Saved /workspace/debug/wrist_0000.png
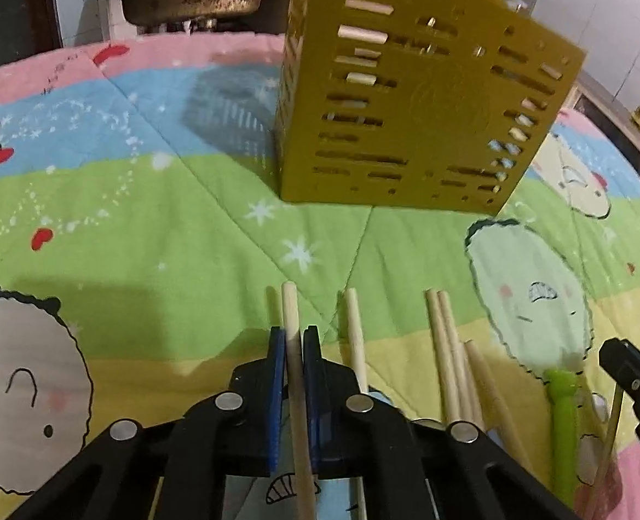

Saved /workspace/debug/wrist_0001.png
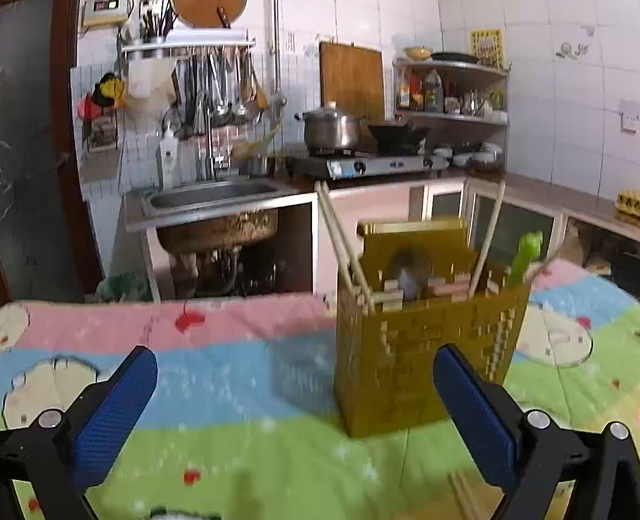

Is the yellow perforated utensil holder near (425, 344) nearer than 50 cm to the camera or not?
yes
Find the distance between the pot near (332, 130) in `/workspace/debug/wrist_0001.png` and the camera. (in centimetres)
129.1 cm
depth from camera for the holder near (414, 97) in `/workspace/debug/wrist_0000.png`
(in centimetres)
13.5 cm
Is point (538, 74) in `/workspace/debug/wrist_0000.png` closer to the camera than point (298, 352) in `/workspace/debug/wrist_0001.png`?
yes
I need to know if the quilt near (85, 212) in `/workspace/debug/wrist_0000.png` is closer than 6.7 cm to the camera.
no
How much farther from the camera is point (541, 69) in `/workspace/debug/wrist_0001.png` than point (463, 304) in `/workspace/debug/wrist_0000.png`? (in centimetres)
128.0 cm
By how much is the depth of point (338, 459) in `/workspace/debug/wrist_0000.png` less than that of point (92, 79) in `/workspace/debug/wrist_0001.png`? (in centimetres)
95.1 cm
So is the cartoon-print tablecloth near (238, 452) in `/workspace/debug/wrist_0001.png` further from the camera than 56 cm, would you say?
no
